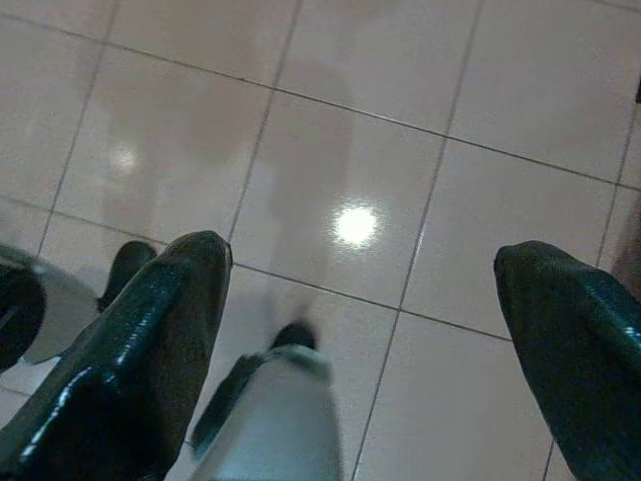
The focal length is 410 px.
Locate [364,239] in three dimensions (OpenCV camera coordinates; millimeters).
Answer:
(70, -2, 664)

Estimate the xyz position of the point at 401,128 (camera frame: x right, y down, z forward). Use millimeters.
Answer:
(132, -184, 672)

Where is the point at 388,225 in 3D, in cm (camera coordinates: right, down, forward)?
(10.9, -2.5, 66.6)

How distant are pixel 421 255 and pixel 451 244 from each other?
5.1 cm

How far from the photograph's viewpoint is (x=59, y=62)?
66.0cm

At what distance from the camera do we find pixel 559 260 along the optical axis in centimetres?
8.1

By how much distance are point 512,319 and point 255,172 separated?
1.979ft

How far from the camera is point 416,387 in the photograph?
659 millimetres

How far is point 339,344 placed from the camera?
657 mm

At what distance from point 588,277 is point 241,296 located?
614mm

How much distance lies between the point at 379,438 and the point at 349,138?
0.481 meters

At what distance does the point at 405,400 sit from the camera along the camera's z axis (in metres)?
0.658

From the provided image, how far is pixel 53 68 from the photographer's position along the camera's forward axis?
660 millimetres

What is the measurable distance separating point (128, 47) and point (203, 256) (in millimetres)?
722

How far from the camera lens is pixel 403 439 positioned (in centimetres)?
65.6

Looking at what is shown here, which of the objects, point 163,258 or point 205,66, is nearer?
point 163,258

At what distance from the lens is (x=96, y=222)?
652 millimetres

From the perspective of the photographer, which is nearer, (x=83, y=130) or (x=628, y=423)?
(x=628, y=423)

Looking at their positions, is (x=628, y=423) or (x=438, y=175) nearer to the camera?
(x=628, y=423)

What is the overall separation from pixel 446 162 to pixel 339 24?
28.7 cm

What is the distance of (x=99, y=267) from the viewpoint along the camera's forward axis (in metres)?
0.649
